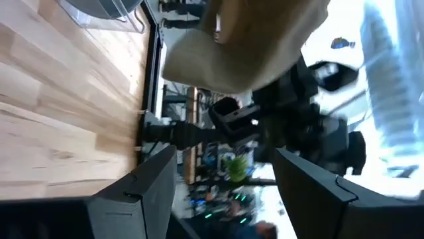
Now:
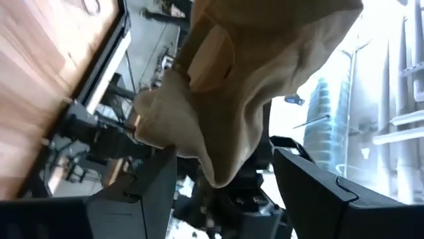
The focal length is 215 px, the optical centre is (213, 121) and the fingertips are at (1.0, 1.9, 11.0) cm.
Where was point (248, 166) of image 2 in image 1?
[302, 100]
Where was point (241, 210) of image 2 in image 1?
[315, 134]
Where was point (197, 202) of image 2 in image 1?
[270, 144]
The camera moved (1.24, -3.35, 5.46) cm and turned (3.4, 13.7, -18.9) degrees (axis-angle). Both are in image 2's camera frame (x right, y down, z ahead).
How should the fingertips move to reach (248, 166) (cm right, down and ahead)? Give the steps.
Match in image 1: (302, 100)
Lens distortion: small
Without the rotation = (302, 100) rotated by (-3.4, -13.7, 18.9) degrees = (247, 133)
Parallax in y = 133 - 166 = -33 px
Pixels from centre = 133 - 121 = 12 px
Depth = (focal length · move down - pixels from centre · move ahead) / parallax = (215 · (-3.35) - 12 · 5.46) / (-33) = (-720.25 - 65.52) / (-33) = -785.77 / (-33) = 23.8 cm
Right of the camera = (x - centre x) · depth / focal length = (248 - 213) · 23.8 / 215 = 3.9 cm
Down from the camera = (y - centre y) · depth / focal length = (166 - 121) · 23.8 / 215 = 5.0 cm
From the fingertips = (right, down, depth) - fingertips = (3.9, 5.0, 23.8) - (1.0, 1.9, 11.0) = (2.9, 3.1, 12.8) cm
Would the fingertips close on that exact spot? no
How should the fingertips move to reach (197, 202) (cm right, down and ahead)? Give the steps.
Match in image 1: (270, 144)
Lens distortion: small
Without the rotation = (270, 144) rotated by (-3.4, -13.7, 18.9) degrees = (206, 165)
Parallax in y = 165 - 202 = -37 px
Pixels from centre = 165 - 121 = 44 px
Depth = (focal length · move down - pixels from centre · move ahead) / parallax = (215 · (-3.35) - 44 · 5.46) / (-37) = (-720.25 - 240.24) / (-37) = -960.49 / (-37) = 26.0 cm
Right of the camera = (x - centre x) · depth / focal length = (197 - 213) · 26.0 / 215 = -1.9 cm
Down from the camera = (y - centre y) · depth / focal length = (202 - 121) · 26.0 / 215 = 9.8 cm
From the fingertips = (right, down, depth) - fingertips = (-1.9, 9.8, 26.0) - (1.0, 1.9, 11.0) = (-2.9, 7.9, 15.0) cm
Would the fingertips close on that exact spot? no
